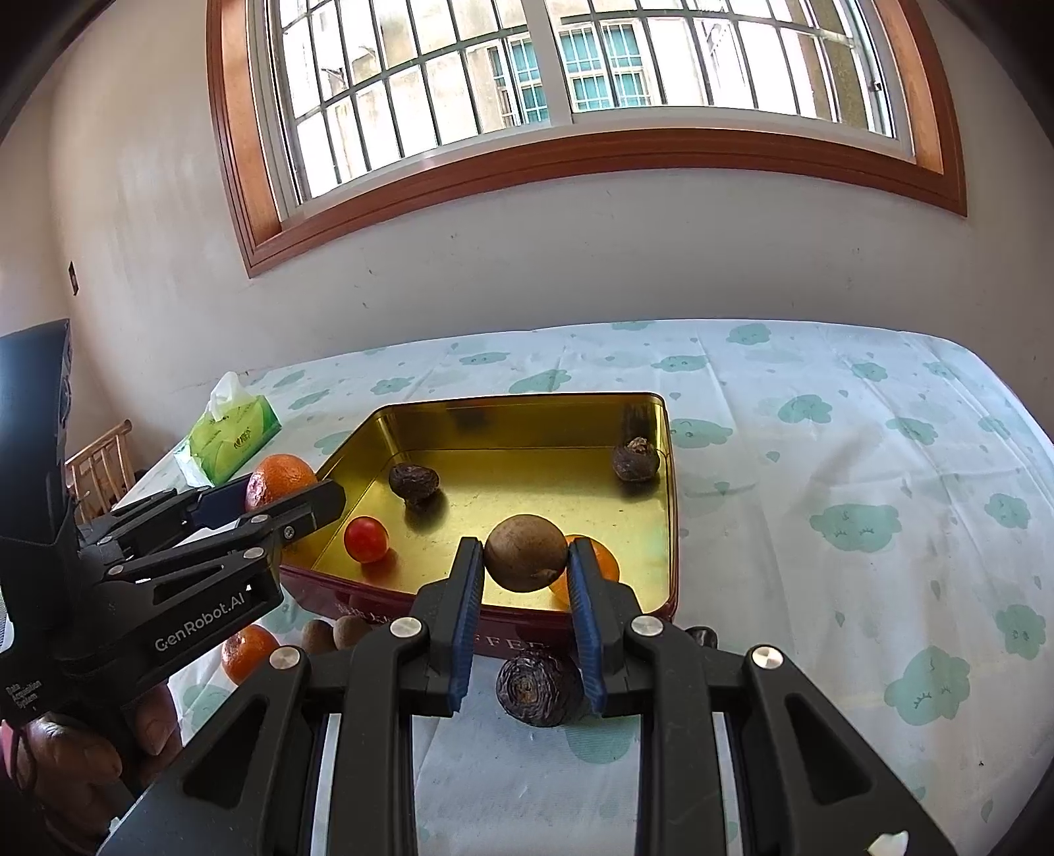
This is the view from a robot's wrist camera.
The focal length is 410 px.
In a depth visualization where nearer surfaces are drawn brighter, which would appear brighter, the big orange at [276, 477] or the red cherry tomato at [363, 536]? Answer in JSON.
Answer:
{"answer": "the big orange"}
If the big orange at [276, 477] were moved to exactly where the red cherry tomato at [363, 536] is, would it look smaller in the photo? Answer in JSON.
Answer:
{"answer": "yes"}
Answer true or false: the small brown fruit at [525, 554] would be the longer one if set beside the green tissue pack. Answer in JSON.
Answer:
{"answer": "false"}
If you stood beside the camera facing the same way as the lens, which side is the green tissue pack on, left or right? Answer in JSON.
Answer:
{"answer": "left"}
Which direction should a lid resting on the green tissue pack be shifted in the image to cover the small brown fruit at [525, 554] instead, right or left? Answer in JSON.
Answer:
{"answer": "right"}
A curtain drawn sideways across the camera's view hides the small brown fruit at [525, 554] sooner than the red cherry tomato at [363, 536]. Was it drawn from the right or left? Answer in JSON.
Answer:
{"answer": "right"}
